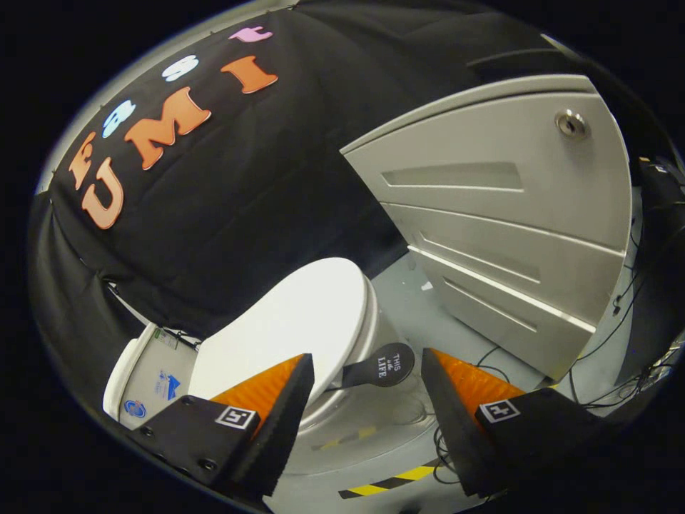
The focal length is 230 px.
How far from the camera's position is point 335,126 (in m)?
0.912

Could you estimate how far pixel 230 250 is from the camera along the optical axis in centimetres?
113.8

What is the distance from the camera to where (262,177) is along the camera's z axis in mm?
973

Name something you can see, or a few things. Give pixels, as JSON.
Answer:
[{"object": "round lock", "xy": [571, 123]}, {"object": "grey metal drawer cabinet", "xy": [509, 214]}, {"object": "white tank", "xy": [141, 382]}, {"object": "black paddle-shaped handle", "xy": [379, 369]}]

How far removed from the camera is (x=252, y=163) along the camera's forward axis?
924 millimetres

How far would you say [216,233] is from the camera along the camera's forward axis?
1.059 m

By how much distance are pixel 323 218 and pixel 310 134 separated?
485 mm

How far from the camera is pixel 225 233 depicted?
1075 mm

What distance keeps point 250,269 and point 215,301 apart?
383mm

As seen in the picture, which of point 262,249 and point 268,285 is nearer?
point 262,249

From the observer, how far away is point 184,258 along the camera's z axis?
3.529 ft

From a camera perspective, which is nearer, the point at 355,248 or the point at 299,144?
the point at 299,144

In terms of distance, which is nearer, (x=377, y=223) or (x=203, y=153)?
(x=203, y=153)

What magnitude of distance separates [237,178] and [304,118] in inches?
16.59

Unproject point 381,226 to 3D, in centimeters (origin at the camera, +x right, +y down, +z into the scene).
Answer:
(21.6, -19.7, 129.0)

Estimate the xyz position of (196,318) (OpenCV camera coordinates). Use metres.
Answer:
(-0.925, 0.423, 1.213)

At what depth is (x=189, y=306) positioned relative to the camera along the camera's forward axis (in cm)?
121.7

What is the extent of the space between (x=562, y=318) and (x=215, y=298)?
61.47 inches
